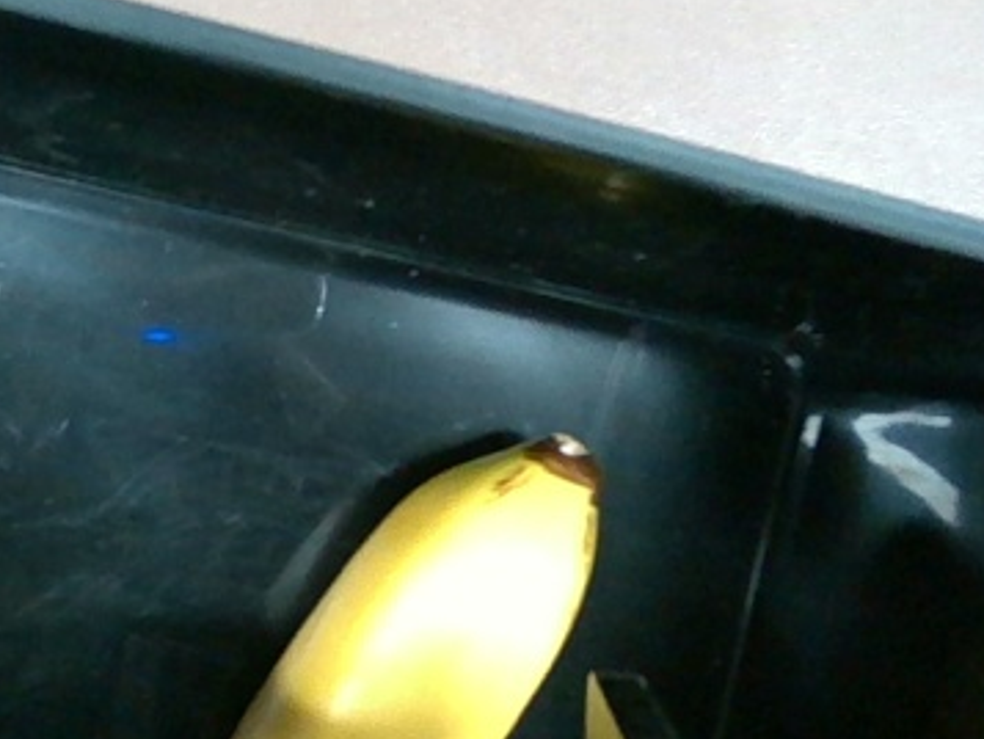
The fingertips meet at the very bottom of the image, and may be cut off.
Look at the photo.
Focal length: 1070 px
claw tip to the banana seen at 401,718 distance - 0.020 metres
